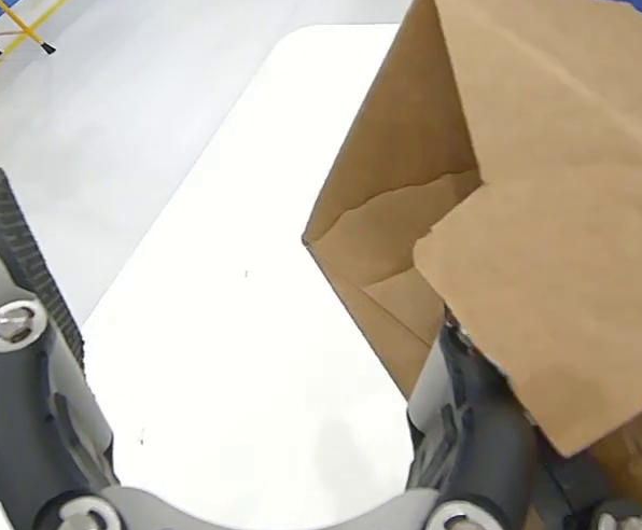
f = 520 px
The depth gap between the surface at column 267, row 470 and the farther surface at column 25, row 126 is 1.7 m.
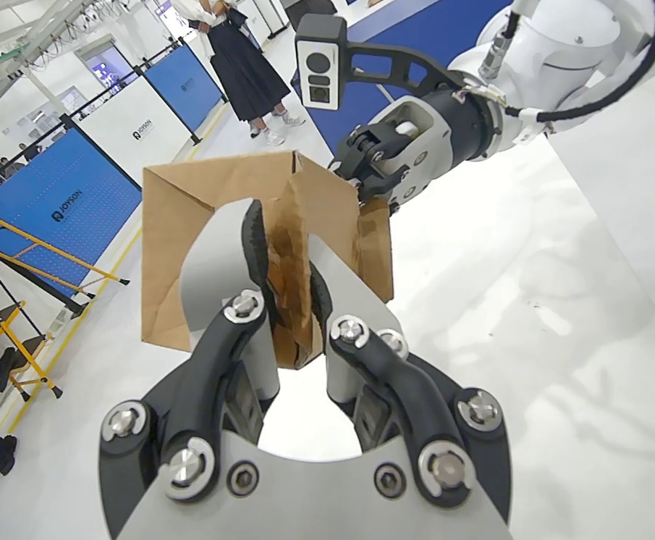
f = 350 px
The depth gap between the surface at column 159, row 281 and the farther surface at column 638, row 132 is 1.1 m.
